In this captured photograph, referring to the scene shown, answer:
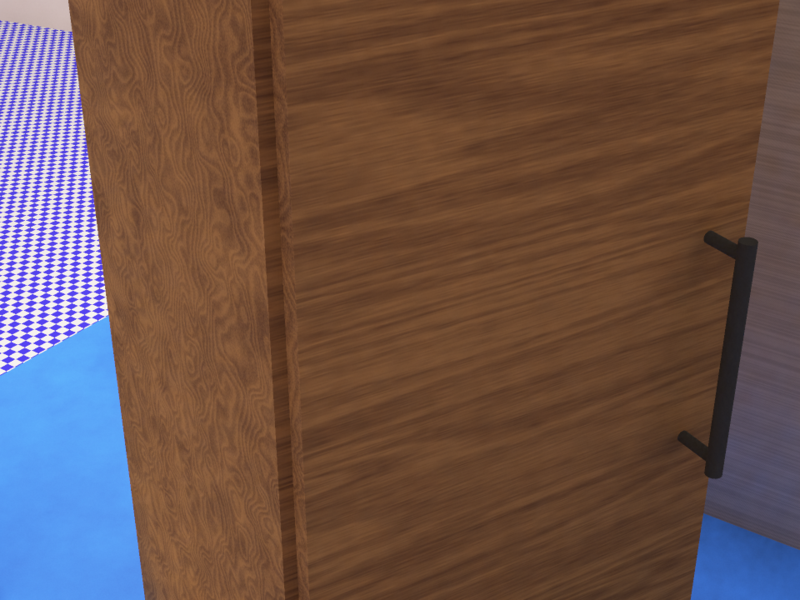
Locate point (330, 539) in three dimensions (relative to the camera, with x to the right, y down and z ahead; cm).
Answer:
(-3.7, 12.8, 67.5)

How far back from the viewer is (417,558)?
0.717 m

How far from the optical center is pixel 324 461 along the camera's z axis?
649mm

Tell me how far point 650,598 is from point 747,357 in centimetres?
27.4

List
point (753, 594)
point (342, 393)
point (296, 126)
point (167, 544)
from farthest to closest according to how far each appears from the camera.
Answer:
1. point (753, 594)
2. point (167, 544)
3. point (342, 393)
4. point (296, 126)

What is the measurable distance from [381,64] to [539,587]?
37.4cm

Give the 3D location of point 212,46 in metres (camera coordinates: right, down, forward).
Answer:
(-0.087, -0.118, 0.587)

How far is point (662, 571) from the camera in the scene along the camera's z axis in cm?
84.8

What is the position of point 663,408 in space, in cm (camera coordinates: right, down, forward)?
(16.2, 6.7, 77.4)

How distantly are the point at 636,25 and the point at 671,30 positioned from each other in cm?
2.4

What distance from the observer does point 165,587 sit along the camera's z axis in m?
0.944

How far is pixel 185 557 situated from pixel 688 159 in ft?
1.430

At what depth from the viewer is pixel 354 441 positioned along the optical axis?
654mm

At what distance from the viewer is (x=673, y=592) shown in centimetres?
86.6

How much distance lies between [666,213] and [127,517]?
63.3cm

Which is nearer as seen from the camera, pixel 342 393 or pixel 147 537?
pixel 342 393

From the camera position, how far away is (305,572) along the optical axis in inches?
26.83

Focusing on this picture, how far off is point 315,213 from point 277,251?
3.0cm

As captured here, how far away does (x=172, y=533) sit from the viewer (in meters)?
0.885

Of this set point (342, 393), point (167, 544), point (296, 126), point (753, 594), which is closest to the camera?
point (296, 126)

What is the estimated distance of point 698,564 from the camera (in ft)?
3.539

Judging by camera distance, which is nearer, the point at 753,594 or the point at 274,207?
the point at 274,207
